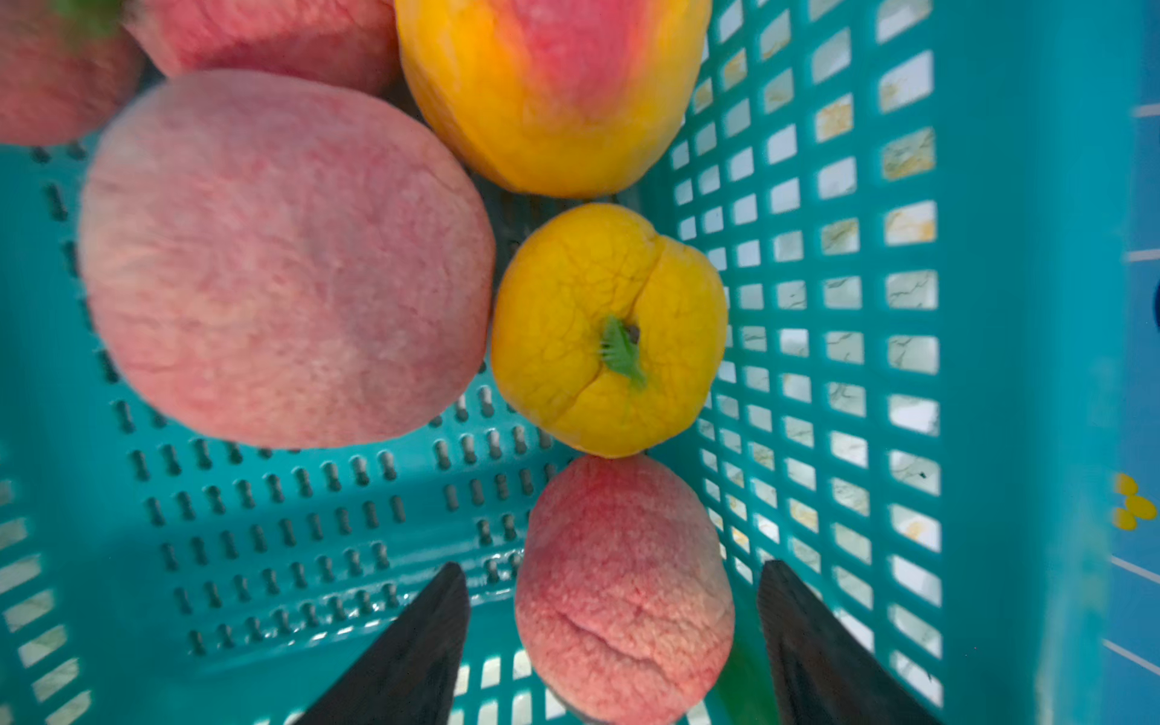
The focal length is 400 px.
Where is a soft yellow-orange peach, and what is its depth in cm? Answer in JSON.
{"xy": [553, 86], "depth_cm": 7.8}
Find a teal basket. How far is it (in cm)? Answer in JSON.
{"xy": [892, 172], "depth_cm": 7.6}
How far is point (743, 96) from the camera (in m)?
0.105
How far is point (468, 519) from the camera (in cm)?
15.0
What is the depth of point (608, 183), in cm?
10.3
